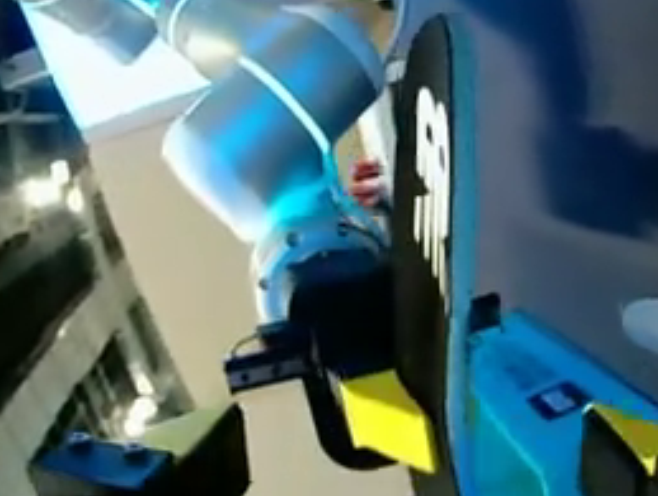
Q1. Which one is less deep in the scene, the point at (514, 258) or the point at (524, 171)?
[A] the point at (514, 258)
[B] the point at (524, 171)
A1. B

Q2. distance camera the point at (191, 156)
[A] 21.3 centimeters
[B] 73.0 centimeters
[C] 39.4 centimeters
A2. C

Q3. Quick one: the point at (176, 275) or the point at (95, 275), which is farther out from the camera?
[A] the point at (176, 275)
[B] the point at (95, 275)
A3. B

Q4. Say which is nearer to the lens: the point at (64, 255) or the point at (522, 69).
[A] the point at (64, 255)
[B] the point at (522, 69)
A4. B

